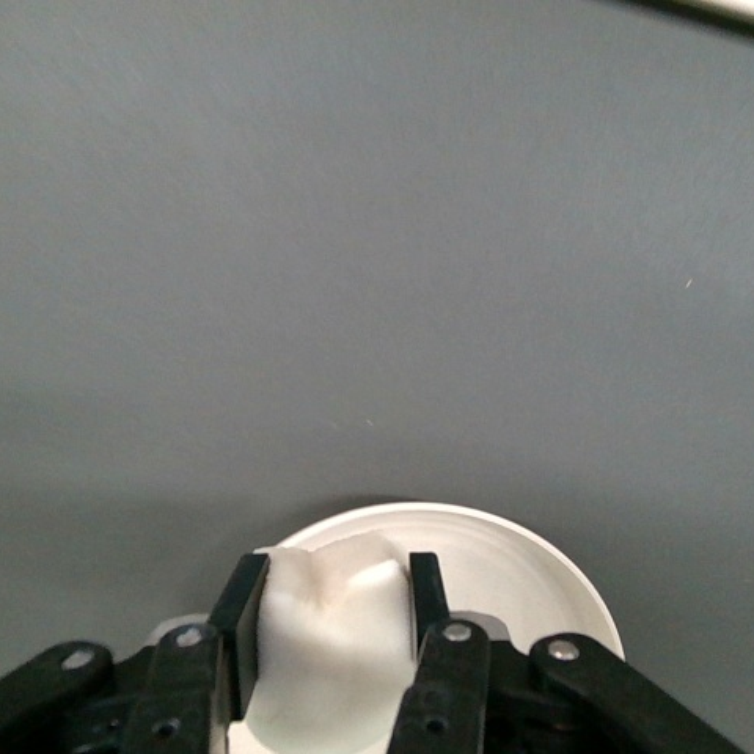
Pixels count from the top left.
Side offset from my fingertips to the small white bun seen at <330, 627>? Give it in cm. Left by 0.1 cm
